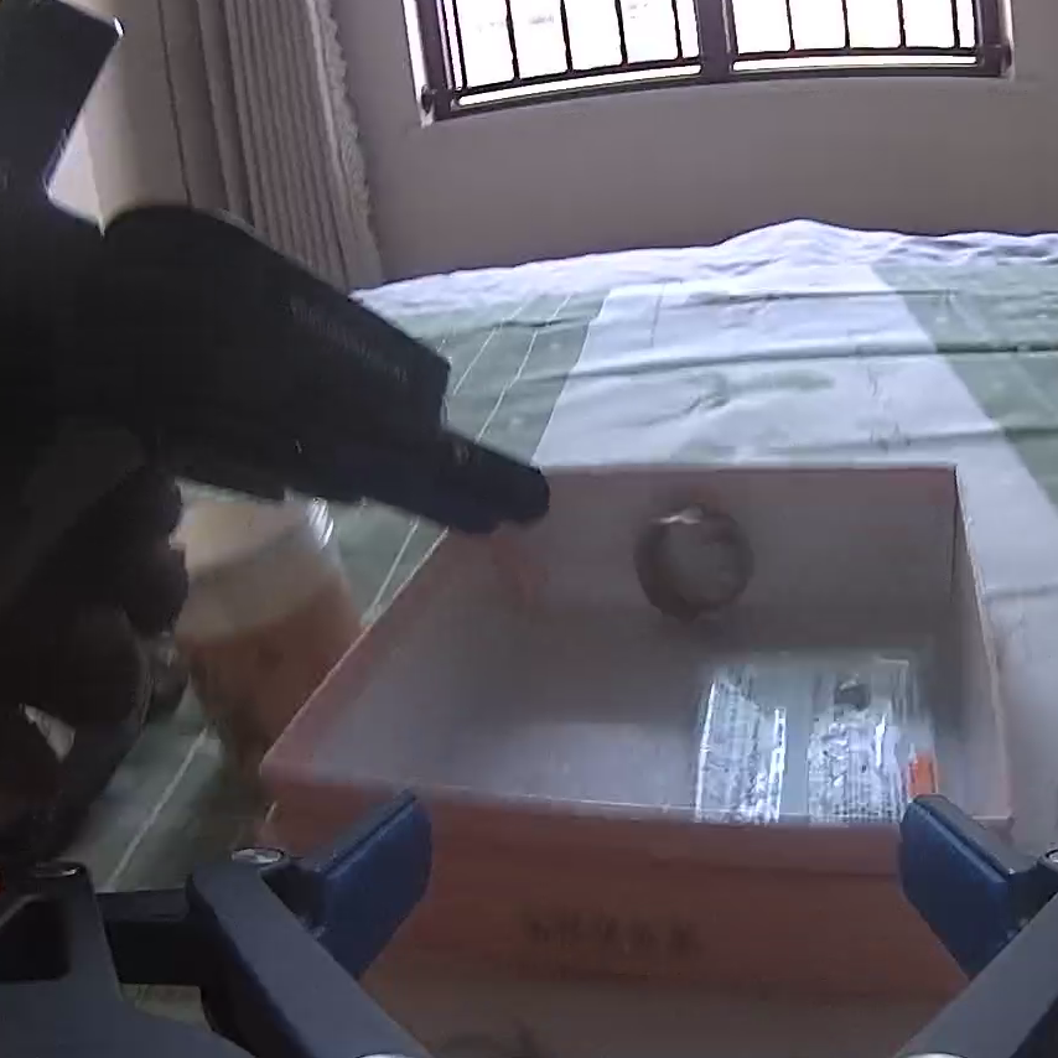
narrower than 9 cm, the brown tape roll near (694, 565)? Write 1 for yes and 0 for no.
1
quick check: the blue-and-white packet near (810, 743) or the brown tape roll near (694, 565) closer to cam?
the blue-and-white packet
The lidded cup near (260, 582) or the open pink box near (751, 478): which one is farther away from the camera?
the open pink box
